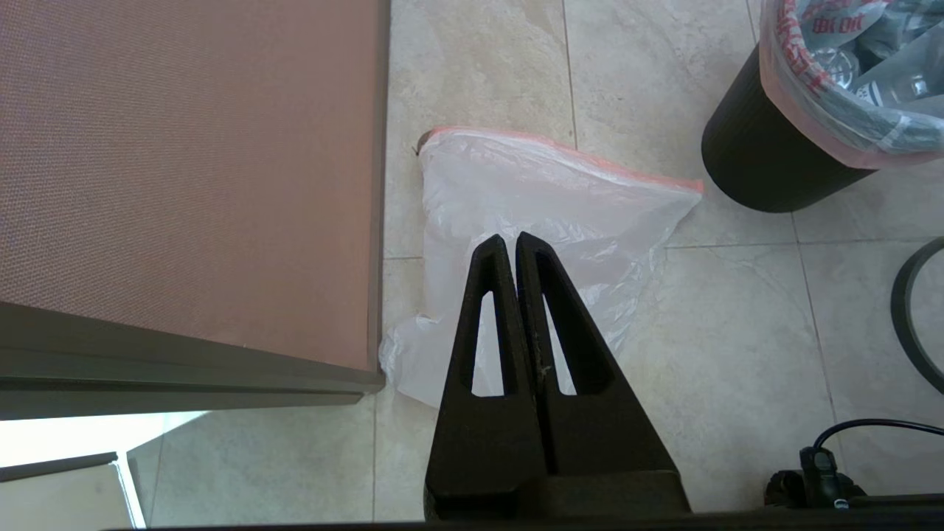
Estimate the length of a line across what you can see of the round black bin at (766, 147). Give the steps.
True size ≈ 18.4 cm
Endpoints: (722, 100), (817, 200)
Size in pixels = sqrt((817 - 722)^2 + (200 - 100)^2) = 138 px
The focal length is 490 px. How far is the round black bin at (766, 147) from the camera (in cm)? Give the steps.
Depth = focal length * true size / size in pixels = 490 * 18.4 / 138 = 65.3 cm
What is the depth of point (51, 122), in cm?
18.7
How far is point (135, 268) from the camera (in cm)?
22.5
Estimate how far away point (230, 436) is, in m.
0.681
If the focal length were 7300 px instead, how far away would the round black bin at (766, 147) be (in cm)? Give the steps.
Depth = focal length * true size / size in pixels = 7300 * 18.4 / 138 = 973.3 cm
